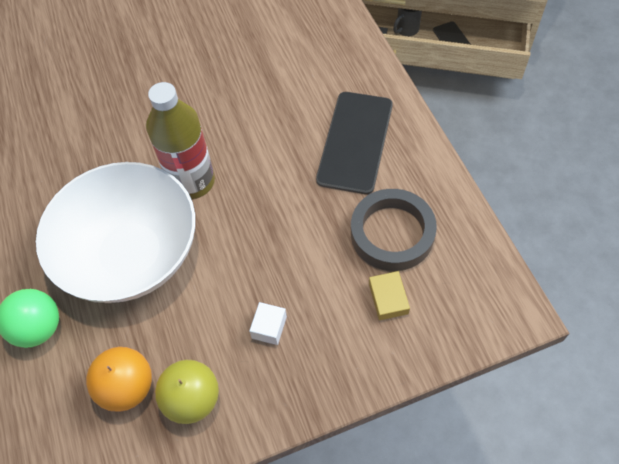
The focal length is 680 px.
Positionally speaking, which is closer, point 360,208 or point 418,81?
point 360,208

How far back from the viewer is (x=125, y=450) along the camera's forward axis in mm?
733

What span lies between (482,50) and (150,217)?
48.73 inches

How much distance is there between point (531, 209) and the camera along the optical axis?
181.6 cm

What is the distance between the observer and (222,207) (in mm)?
880

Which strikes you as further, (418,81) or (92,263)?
(418,81)

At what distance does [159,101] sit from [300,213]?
23.3cm

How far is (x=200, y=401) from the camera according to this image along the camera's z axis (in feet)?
2.307

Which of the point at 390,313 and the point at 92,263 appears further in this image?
the point at 92,263

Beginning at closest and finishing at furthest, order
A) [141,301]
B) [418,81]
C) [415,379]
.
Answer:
[415,379] < [141,301] < [418,81]

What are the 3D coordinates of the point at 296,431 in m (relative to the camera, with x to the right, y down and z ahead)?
(-0.014, 0.218, 0.736)

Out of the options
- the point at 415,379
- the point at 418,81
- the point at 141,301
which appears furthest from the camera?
the point at 418,81

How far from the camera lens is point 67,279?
801 mm

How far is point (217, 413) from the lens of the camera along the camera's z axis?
749 millimetres

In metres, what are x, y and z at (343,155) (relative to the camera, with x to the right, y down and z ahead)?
(0.046, -0.102, 0.903)

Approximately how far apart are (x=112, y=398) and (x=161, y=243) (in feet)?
0.707

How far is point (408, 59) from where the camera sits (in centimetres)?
188.6

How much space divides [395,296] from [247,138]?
31.2cm

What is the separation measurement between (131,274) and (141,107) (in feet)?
0.878

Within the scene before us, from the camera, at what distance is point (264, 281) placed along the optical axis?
826 millimetres

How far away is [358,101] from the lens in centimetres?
94.7

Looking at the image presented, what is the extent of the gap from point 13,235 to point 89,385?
266mm

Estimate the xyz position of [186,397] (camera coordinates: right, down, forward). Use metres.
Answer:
(-0.127, 0.172, 0.699)
